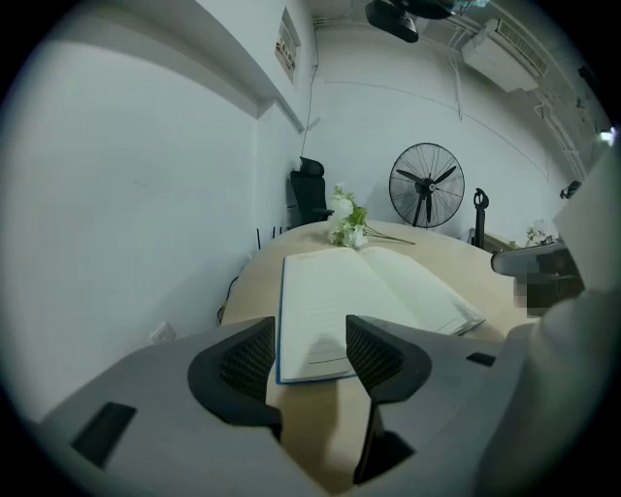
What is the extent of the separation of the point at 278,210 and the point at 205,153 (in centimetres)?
77.5

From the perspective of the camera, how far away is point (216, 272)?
708 mm

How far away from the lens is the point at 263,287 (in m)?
0.210

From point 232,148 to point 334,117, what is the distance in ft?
4.205

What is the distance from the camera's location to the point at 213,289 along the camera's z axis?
27.28 inches

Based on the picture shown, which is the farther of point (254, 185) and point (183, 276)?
point (254, 185)

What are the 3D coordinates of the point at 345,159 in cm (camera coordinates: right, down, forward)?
(39.5, -94.8, 146.3)

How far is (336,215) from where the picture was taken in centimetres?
34.1

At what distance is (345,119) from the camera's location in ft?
4.229

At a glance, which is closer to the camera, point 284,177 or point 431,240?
point 431,240

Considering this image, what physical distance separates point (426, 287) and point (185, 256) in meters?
0.780

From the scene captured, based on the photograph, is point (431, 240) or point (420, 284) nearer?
point (420, 284)

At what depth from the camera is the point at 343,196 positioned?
1.096ft

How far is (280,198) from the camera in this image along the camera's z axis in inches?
48.61

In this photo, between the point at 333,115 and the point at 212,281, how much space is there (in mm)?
1900

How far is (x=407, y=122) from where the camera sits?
3.850 ft

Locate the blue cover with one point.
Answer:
(279, 325)

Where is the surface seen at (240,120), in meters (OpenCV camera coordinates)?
(-0.397, -0.707, 0.634)
